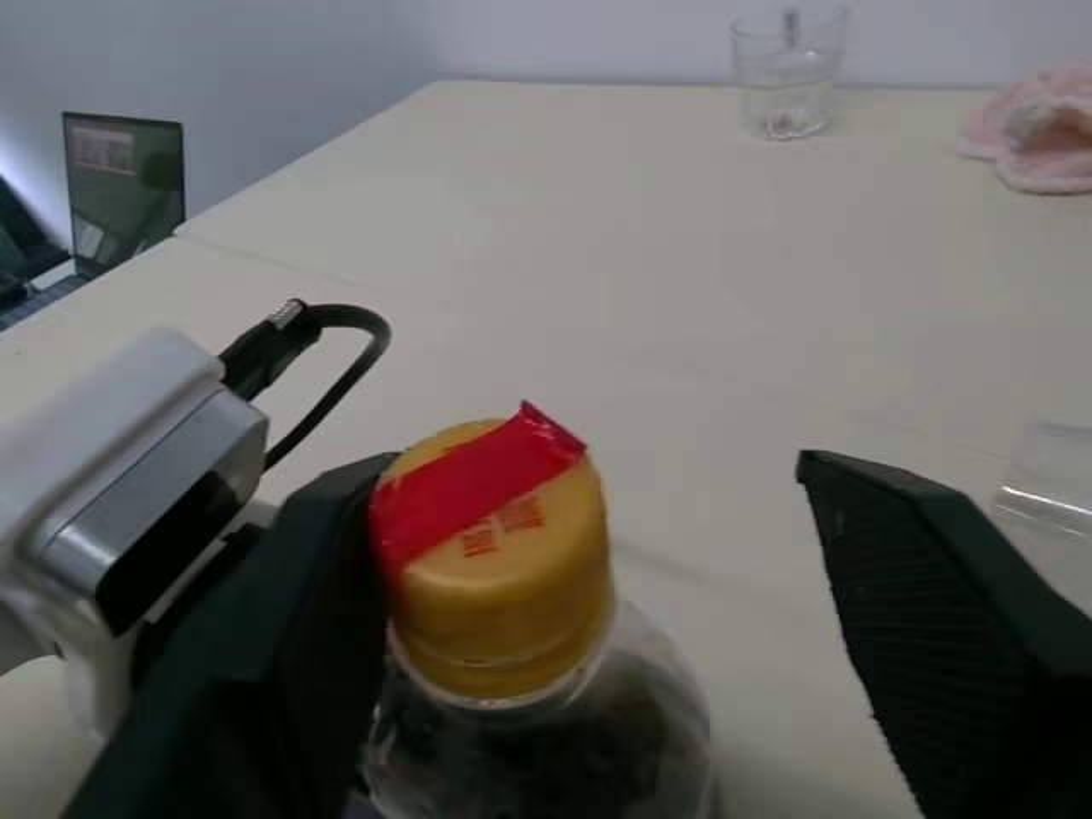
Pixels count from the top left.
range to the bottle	3.4 inches
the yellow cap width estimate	1.1 inches
